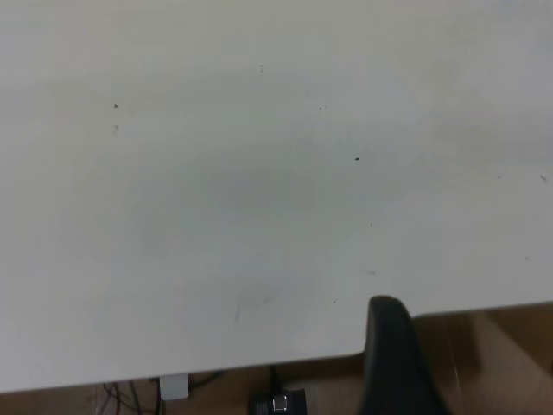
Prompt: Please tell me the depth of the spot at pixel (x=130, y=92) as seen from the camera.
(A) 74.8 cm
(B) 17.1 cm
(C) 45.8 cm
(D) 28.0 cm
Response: (C) 45.8 cm

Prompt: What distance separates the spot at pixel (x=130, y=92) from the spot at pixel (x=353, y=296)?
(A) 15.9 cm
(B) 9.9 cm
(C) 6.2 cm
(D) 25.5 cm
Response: (D) 25.5 cm

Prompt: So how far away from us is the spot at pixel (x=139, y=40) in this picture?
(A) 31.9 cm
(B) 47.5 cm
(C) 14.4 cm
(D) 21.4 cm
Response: (B) 47.5 cm

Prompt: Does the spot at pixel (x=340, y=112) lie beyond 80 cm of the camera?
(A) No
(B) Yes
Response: (A) No

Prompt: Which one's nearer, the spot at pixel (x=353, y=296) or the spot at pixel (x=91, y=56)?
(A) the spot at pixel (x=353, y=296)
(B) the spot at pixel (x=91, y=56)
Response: (A) the spot at pixel (x=353, y=296)

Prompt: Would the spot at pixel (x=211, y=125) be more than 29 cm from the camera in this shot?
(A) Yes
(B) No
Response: (A) Yes

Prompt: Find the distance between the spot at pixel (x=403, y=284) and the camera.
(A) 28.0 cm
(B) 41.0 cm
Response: (B) 41.0 cm

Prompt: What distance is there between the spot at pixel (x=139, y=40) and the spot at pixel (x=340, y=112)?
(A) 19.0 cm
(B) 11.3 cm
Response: (A) 19.0 cm

